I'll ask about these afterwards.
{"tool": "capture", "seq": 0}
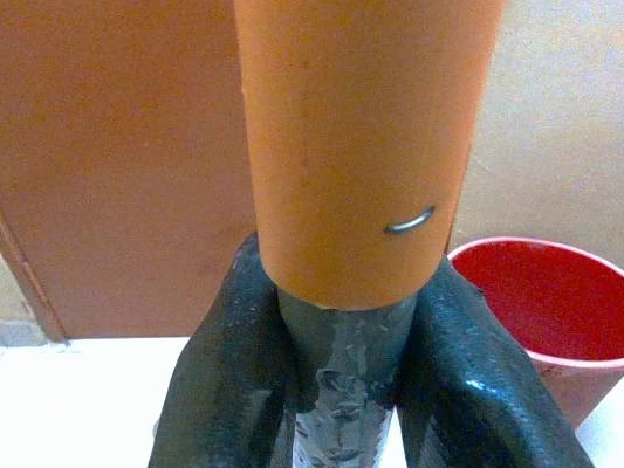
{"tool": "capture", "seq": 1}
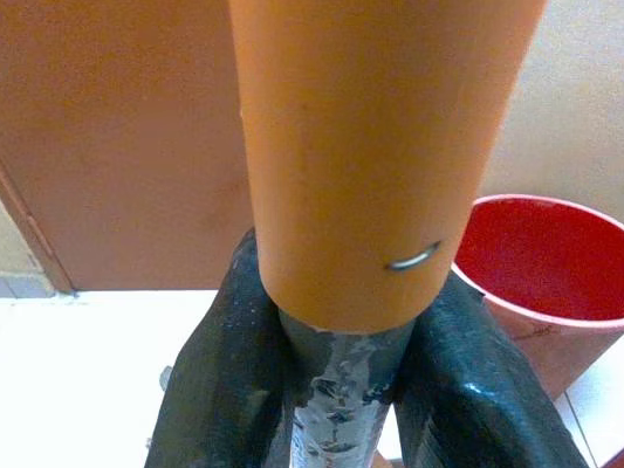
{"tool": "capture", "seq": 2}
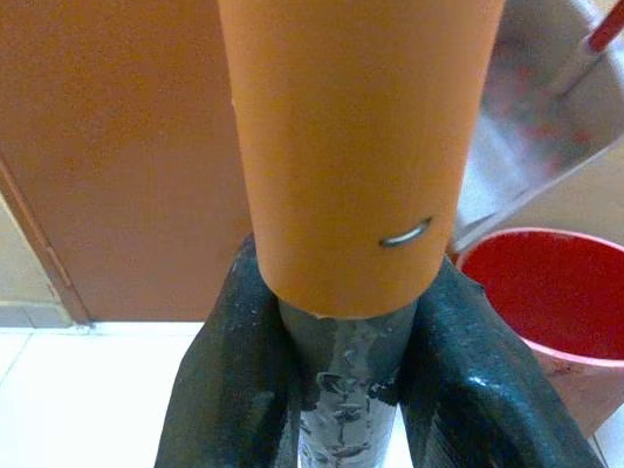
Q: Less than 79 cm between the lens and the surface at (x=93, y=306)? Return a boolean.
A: false
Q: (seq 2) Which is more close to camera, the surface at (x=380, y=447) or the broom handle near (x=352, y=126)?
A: the broom handle near (x=352, y=126)
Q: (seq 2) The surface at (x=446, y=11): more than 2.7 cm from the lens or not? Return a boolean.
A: true
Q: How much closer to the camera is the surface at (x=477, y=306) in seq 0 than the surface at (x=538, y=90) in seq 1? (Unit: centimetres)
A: 63.4 cm
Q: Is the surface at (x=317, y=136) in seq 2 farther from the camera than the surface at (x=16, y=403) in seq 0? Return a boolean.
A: false
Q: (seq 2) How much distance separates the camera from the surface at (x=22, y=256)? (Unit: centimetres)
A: 94.0 cm
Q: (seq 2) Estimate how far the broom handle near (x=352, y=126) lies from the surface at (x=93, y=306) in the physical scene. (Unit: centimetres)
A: 108.5 cm
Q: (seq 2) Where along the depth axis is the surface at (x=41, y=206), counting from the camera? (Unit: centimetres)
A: 86.1 cm
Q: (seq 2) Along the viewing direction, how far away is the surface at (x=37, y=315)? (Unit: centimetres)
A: 102.6 cm
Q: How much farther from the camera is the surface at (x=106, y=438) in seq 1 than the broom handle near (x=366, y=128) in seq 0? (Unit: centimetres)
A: 74.7 cm
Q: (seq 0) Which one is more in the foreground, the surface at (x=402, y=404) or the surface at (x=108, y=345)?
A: the surface at (x=402, y=404)
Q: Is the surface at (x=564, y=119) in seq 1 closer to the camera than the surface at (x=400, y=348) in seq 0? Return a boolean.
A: false
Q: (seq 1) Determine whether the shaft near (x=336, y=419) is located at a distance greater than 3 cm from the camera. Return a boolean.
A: true
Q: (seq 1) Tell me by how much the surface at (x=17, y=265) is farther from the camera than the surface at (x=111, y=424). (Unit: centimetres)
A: 16.1 cm
